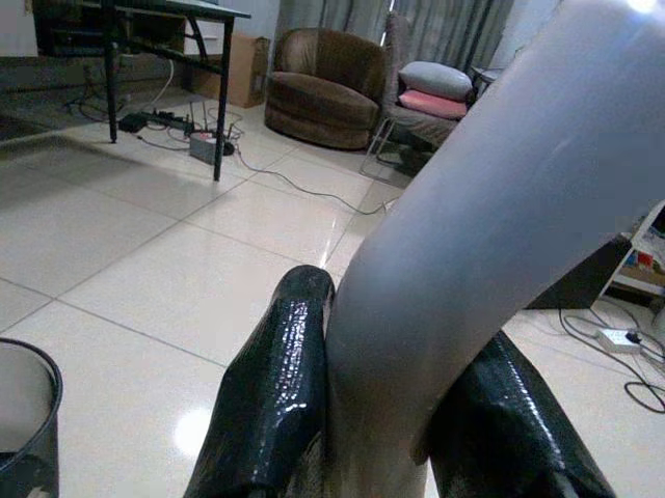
<question>what depth is the spot at (498,398) at</question>
<answer>5.6 centimeters</answer>
<question>Along the optical axis, what's the offset from the spot at (102,329) to the spot at (624,402)?</question>
<answer>16.5 centimeters</answer>
<question>Check which of the spot at (348,357) and the spot at (614,379) is farther from the camera.</question>
<answer>The spot at (614,379)</answer>
<question>How far is the spot at (392,316) from where the picture was taken?</question>
<answer>5.7 centimeters</answer>
<question>Depth of the spot at (373,411) from the viewer?</question>
<answer>6.3 centimeters</answer>
<question>Measure the spot at (102,329) to the spot at (498,398), straight line.</question>
<answer>97.8 centimeters</answer>
<question>what is distance between the spot at (624,402) and the spot at (348,357)</question>
<answer>127.8 centimeters</answer>
